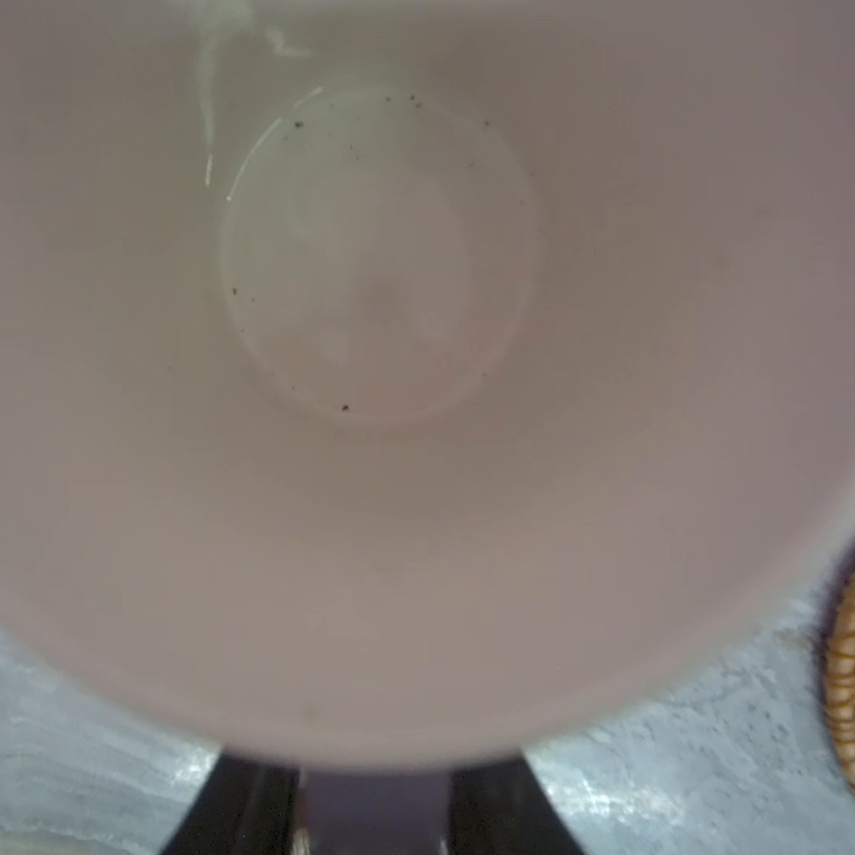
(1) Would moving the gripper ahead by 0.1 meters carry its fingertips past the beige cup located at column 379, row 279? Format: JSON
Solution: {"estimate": true}
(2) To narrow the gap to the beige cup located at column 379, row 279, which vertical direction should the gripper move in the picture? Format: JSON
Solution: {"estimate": "up"}
